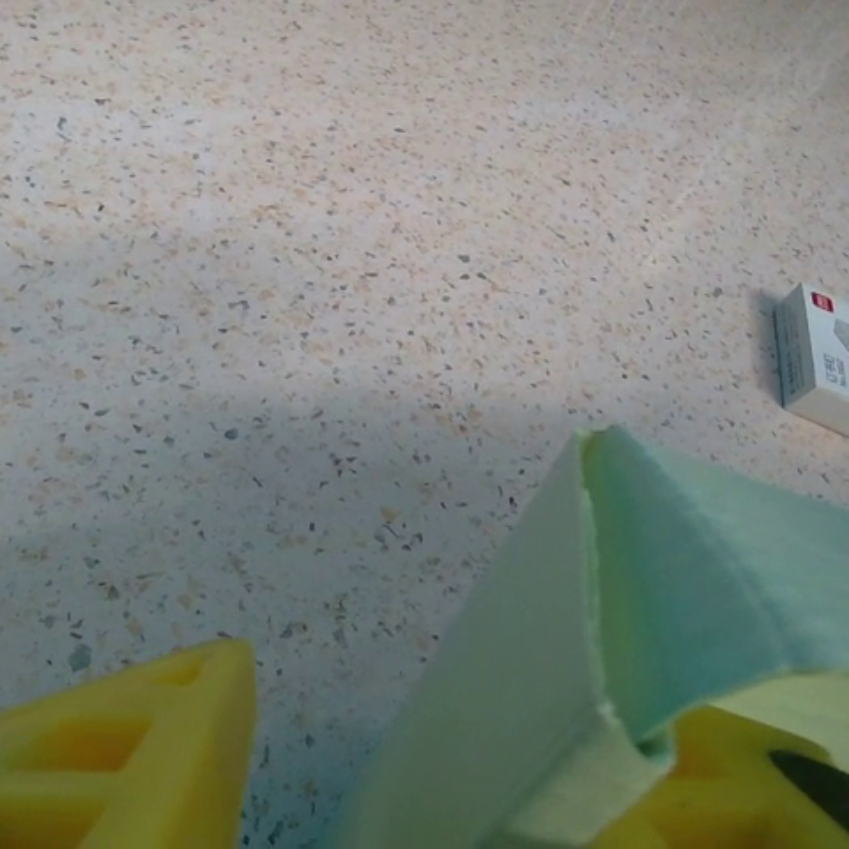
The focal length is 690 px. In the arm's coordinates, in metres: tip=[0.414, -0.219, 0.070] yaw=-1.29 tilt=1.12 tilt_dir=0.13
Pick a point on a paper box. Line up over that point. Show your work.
Paper box: pixel (710, 586)
Going straight down, the gripper lands at: (284, 755)
Gap right in the picture ≈ 0.018 m
Gap up in the picture ≈ -0.003 m
Picture right, in the arm's axes = (cos(yaw), sin(yaw)) = (cos(-1.29), sin(-1.29)) = (0.277, -0.961)
Picture up, in the arm's axes = (-sin(yaw), cos(yaw)) = (0.961, 0.277)
Move = gap right × picture right + gap up × picture up = 0.018 × (0.277, -0.961) + (-0.003) × (0.961, 0.277) = (0.002, -0.018) m
Goal = tip + move = (0.414, -0.219) + (0.002, -0.018) = (0.416, -0.237) m
Distance to move = √(0.002² + (-0.018)²) = 0.018 m
Lined up already (within 0.02 m)? 0.018 < 0.02, so yes
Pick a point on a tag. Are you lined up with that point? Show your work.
Tag: pixel (833, 363)
Going straight down, the gripper lands at: (284, 755)
Gap right in the picture ≈ 0.179 m
Gap up in the picture ≈ 0.130 m
Picture right, in the arm's axes = (cos(yaw), sin(yaw)) = (cos(-1.29), sin(-1.29)) = (0.277, -0.961)
Picture up, in the arm's axes = (-sin(yaw), cos(yaw)) = (0.961, 0.277)
Move = gap right × picture right + gap up × picture up = 0.179 × (0.277, -0.961) + 0.130 × (0.961, 0.277) = (0.175, -0.136) m
Goal = tip + move = (0.414, -0.219) + (0.175, -0.136) = (0.589, -0.355) m
Distance to move = √(0.175² + (-0.136)²) = 0.222 m
Lined up (within 0.02 m)? 0.222 ≥ 0.02, so no
